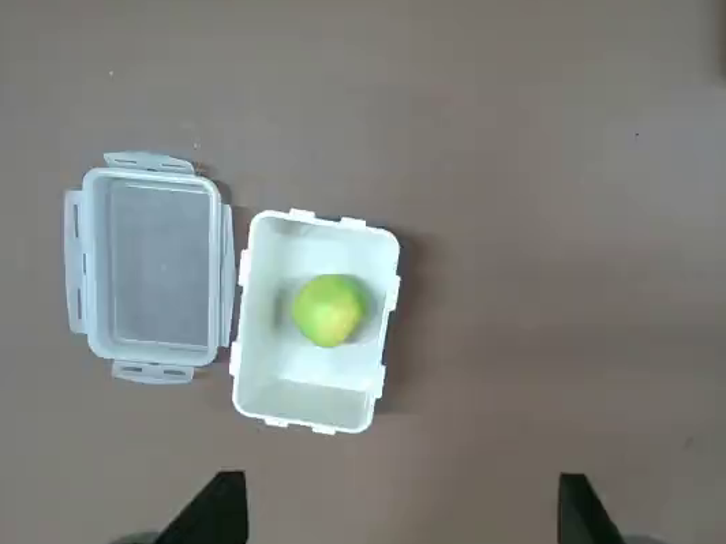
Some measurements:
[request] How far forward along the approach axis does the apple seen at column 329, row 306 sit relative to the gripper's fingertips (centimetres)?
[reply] 42.2cm in the pointing direction.
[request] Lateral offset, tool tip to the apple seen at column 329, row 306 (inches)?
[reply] My estimate is 4.4in left.
